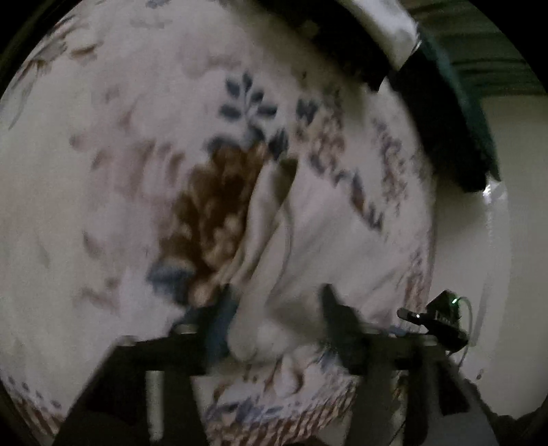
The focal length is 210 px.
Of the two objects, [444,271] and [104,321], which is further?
[444,271]

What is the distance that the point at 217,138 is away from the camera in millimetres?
173

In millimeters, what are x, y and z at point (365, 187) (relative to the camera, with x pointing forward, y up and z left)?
(330, 78, -157)

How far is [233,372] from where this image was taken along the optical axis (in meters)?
0.184

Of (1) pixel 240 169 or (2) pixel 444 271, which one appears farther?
(2) pixel 444 271

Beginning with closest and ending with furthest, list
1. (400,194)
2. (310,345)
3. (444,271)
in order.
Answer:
(310,345) → (400,194) → (444,271)

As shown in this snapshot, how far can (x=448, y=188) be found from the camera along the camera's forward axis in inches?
32.30

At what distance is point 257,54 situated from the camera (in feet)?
0.632

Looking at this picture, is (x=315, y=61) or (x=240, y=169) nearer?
(x=240, y=169)

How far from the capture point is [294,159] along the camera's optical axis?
230mm

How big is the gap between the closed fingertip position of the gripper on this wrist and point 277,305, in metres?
0.084

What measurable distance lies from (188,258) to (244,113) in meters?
0.151

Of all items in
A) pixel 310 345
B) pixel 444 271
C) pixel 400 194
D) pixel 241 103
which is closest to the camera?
pixel 241 103

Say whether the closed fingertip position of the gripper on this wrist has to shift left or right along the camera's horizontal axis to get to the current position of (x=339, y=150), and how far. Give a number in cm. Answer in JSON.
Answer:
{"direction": "right", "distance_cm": 9.7}

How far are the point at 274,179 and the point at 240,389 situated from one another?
0.778 feet

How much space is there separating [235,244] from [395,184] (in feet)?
1.360

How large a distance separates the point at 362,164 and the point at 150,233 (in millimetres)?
330

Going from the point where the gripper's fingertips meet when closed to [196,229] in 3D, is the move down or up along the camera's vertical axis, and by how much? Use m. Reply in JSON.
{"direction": "up", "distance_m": 0.037}

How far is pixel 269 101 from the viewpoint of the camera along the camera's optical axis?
0.677ft

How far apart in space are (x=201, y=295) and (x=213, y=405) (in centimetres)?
13.7

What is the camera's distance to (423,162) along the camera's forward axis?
0.654 m

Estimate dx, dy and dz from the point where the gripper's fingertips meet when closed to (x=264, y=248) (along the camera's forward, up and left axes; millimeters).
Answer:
(67, 19, 9)

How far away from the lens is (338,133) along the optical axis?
28.5 centimetres

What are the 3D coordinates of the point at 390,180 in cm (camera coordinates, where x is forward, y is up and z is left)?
(40.2, 11.5, -25.8)

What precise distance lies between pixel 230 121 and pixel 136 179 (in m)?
0.104

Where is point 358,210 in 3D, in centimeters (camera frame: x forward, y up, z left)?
(31.2, 3.5, -13.4)

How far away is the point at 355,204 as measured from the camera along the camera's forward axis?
30.8 cm
